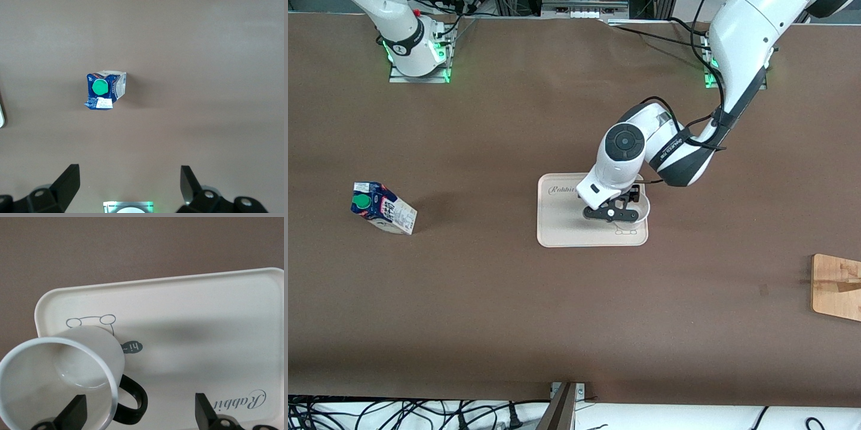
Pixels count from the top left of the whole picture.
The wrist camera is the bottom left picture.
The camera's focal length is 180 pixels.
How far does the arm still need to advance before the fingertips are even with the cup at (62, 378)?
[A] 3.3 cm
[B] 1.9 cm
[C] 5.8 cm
C
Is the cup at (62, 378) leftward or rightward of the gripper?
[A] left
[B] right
A
